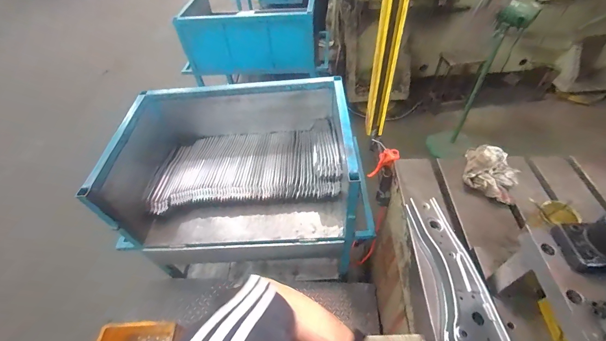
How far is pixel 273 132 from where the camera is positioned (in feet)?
5.25

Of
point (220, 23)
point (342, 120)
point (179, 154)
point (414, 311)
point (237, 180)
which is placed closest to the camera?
point (414, 311)

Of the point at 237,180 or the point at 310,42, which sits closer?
the point at 237,180

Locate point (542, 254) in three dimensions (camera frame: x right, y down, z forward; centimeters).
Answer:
(41.3, 14.4, 48.4)

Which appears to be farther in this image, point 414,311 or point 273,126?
point 273,126

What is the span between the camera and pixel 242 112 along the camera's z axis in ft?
5.04

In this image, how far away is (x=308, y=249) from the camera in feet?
5.70

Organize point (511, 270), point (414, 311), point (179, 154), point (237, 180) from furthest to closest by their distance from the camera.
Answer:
point (179, 154), point (237, 180), point (414, 311), point (511, 270)

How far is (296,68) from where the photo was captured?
222.5 centimetres

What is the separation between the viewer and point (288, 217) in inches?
52.25

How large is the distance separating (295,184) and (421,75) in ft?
6.53

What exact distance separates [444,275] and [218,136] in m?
1.31

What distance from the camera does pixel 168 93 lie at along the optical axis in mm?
1393

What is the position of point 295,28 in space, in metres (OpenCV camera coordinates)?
(-0.051, -1.028, 2.031)

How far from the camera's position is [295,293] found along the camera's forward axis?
414 mm

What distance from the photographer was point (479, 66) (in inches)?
91.38

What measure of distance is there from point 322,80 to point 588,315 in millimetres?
1203

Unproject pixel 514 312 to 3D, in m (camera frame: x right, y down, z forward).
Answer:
(0.452, 0.303, 0.601)

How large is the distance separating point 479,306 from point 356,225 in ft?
2.19

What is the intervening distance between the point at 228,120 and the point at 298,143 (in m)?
0.41

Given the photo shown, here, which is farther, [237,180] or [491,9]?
[491,9]

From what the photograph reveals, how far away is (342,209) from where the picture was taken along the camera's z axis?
1.33 meters

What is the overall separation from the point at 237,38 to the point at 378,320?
2.08 meters
